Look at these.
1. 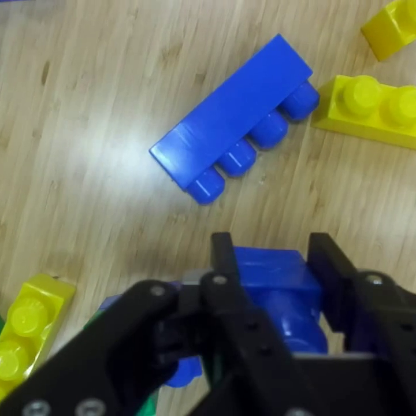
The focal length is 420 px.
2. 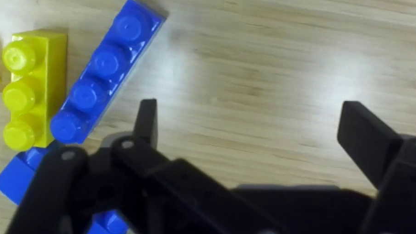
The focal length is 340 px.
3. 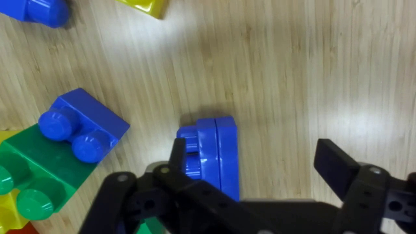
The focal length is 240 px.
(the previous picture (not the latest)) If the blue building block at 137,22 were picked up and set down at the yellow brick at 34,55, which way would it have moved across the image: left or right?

Left

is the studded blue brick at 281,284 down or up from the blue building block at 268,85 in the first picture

Down

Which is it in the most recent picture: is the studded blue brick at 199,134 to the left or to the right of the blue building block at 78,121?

Right

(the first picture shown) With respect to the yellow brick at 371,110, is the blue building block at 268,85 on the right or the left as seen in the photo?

Left

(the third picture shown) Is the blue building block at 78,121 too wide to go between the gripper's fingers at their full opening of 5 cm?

Yep

